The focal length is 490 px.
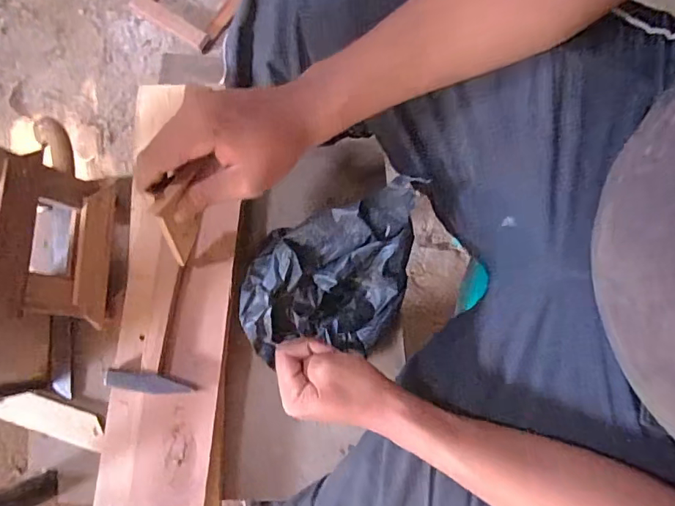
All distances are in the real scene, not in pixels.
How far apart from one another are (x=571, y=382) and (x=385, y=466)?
0.174m

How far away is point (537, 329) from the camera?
0.434 metres

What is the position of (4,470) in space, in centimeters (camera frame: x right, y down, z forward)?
(-64.8, 42.3, 87.1)

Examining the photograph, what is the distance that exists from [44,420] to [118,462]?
0.386 ft

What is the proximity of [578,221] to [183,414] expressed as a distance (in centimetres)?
40.4

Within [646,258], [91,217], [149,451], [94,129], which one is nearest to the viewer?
[646,258]

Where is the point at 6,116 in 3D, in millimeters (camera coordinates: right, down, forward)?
(-773, -315, 1100)

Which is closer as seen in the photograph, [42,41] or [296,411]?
[296,411]

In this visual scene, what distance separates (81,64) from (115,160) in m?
0.262

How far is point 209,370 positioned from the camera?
49.1cm

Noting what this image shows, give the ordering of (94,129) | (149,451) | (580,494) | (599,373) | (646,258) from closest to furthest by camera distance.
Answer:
(646,258) < (580,494) < (599,373) < (149,451) < (94,129)

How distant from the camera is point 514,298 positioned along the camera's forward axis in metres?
0.443

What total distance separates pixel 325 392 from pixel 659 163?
0.864ft

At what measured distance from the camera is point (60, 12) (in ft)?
3.804

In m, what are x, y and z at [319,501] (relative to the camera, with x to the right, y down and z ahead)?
(-0.019, 0.241, 0.459)

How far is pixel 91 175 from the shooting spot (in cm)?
103.7

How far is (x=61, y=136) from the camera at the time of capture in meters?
0.580

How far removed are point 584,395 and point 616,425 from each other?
0.031 meters

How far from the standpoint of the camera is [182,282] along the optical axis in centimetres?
50.3

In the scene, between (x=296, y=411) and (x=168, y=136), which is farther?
(x=296, y=411)

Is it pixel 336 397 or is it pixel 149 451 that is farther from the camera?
pixel 149 451

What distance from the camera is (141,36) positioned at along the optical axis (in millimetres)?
1135

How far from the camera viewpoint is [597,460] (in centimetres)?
39.1
